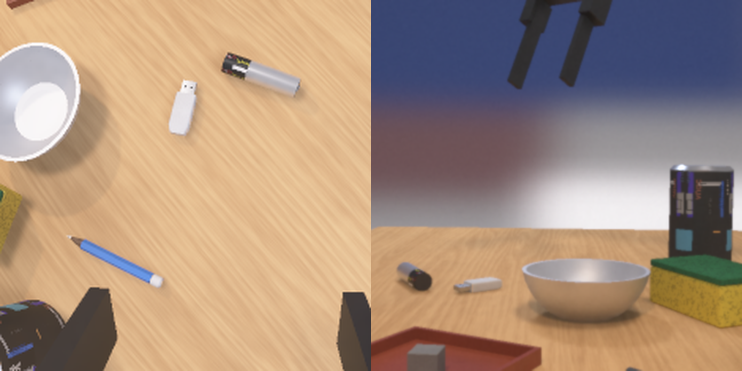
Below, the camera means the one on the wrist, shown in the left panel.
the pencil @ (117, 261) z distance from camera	0.35 meters
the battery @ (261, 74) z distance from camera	0.35 meters
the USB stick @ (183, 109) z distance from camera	0.36 meters
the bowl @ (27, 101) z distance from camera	0.39 meters
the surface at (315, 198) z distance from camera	0.34 meters
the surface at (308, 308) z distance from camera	0.33 meters
